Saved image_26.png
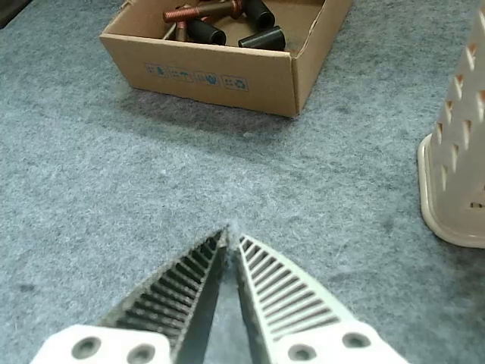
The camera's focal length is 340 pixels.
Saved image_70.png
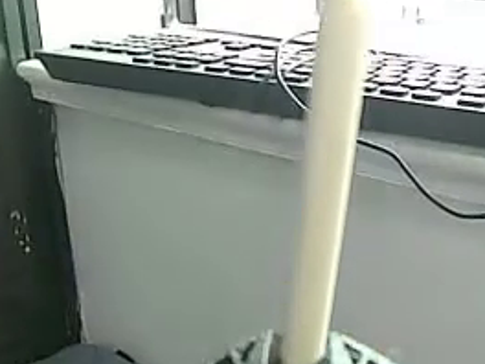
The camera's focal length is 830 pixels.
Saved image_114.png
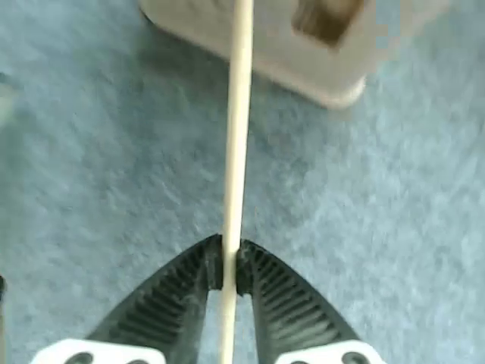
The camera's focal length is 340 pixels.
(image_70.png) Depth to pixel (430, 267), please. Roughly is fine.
Roughly 50 centimetres from the viewpoint.

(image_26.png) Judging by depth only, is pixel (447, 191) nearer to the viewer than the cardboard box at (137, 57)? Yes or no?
yes

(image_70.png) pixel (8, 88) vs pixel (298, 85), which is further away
It's pixel (8, 88).

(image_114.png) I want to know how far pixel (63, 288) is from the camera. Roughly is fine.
Estimated at 20 centimetres.

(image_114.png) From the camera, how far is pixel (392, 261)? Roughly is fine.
Close to 21 centimetres.

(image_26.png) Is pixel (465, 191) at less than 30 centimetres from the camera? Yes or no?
yes

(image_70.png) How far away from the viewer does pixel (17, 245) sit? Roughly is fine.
Roughly 77 centimetres.

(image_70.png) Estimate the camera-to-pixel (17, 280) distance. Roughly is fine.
Around 77 centimetres.

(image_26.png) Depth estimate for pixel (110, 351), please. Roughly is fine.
7 centimetres from the camera.

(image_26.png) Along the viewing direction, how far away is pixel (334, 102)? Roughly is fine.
24 centimetres, roughly.

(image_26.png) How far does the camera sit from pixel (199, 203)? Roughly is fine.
Somewhere near 21 centimetres.

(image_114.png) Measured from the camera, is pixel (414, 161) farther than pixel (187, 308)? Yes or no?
yes

